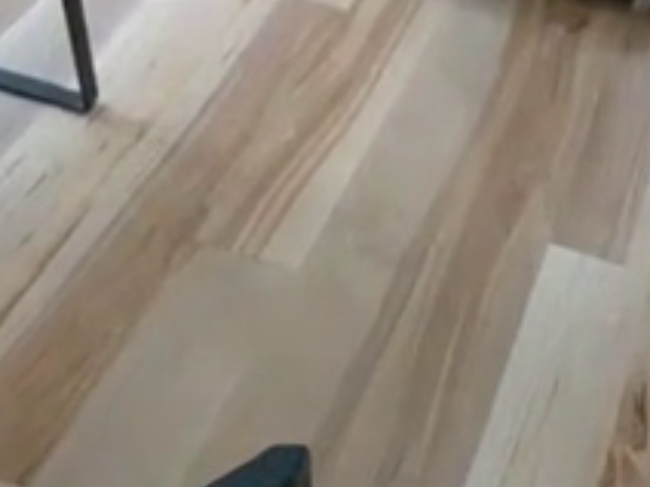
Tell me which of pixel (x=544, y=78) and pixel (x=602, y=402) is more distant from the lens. Pixel (x=544, y=78)
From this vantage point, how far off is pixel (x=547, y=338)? 374 mm
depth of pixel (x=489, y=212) 419 mm
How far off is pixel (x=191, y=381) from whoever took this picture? 359 mm
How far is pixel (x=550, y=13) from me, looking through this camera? 518 mm
